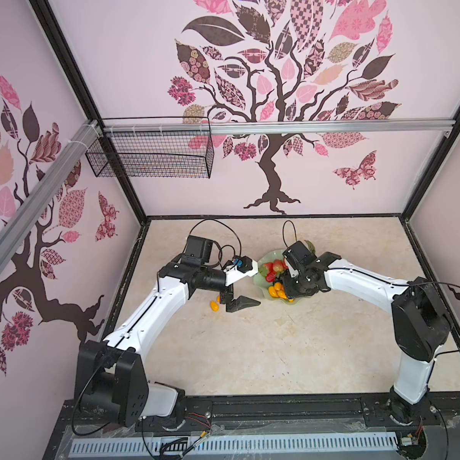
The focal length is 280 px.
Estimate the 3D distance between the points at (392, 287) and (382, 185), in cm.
78.7
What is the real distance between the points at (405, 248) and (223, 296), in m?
0.798
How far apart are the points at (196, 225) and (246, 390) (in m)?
0.499
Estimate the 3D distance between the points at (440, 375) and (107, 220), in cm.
120.1
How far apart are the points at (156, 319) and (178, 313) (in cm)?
47.8
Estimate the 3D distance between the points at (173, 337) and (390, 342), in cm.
69.8
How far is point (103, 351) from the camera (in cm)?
44.3
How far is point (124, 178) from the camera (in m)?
1.066
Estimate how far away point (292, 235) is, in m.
1.172
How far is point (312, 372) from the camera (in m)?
0.832
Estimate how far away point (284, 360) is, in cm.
85.2
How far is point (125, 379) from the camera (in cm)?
40.8
